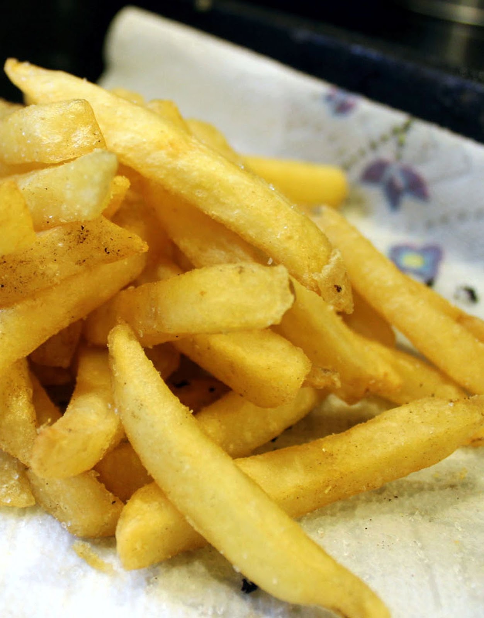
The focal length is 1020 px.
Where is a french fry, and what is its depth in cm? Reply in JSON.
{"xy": [200, 180], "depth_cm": 21.1}
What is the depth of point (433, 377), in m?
0.239
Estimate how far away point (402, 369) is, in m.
0.238
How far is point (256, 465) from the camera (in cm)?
20.8
